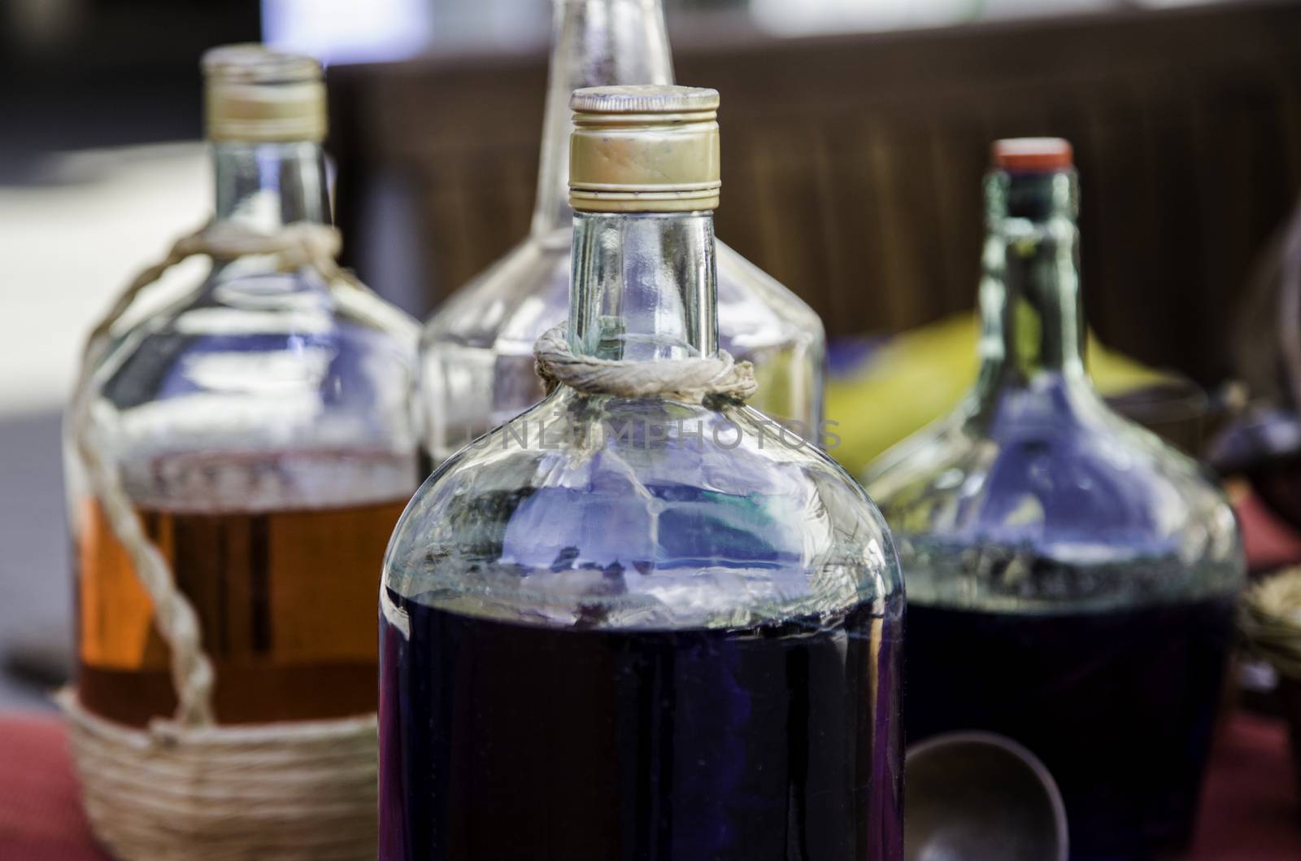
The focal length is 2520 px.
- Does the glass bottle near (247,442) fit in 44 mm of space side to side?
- No
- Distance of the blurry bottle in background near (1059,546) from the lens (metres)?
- Roughly 0.777 m
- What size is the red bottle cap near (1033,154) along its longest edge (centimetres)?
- Roughly 2.4 cm
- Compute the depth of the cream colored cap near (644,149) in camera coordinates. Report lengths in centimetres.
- Roughly 62.3 cm
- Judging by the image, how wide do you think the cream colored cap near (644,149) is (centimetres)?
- Roughly 3.1 cm
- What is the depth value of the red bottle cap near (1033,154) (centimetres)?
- Roughly 77.9 cm
